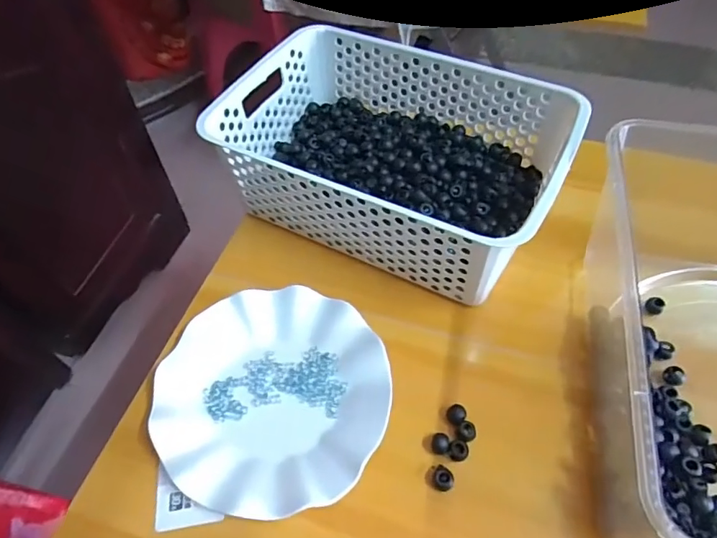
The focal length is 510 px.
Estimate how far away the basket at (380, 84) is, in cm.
49.3
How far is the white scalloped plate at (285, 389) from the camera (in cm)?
40.7
